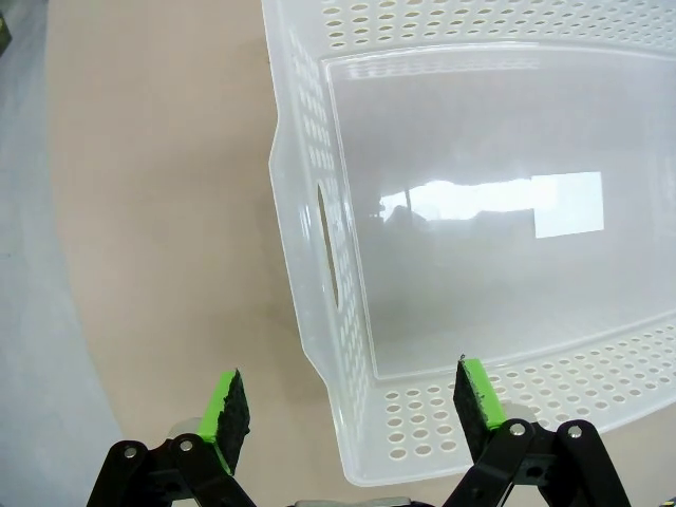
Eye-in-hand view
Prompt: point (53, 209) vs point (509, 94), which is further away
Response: point (53, 209)

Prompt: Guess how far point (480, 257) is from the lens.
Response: 20.0cm

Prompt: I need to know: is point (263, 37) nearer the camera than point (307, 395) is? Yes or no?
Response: yes

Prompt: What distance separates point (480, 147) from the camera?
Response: 18.9cm

